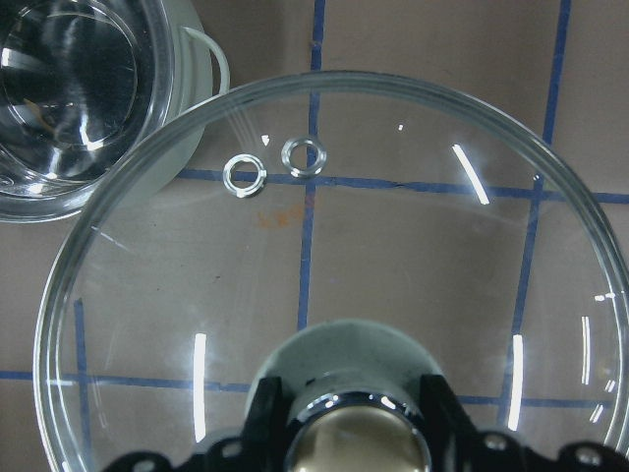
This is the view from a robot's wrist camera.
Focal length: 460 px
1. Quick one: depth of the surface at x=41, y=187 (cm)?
39.4 centimetres
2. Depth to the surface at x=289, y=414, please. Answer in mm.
133 millimetres
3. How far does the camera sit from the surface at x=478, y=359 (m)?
0.506 metres
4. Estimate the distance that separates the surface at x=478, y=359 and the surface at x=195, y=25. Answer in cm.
43.6 centimetres
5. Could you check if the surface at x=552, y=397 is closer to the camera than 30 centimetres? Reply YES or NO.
NO
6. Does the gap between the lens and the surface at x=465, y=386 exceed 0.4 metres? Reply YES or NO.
YES
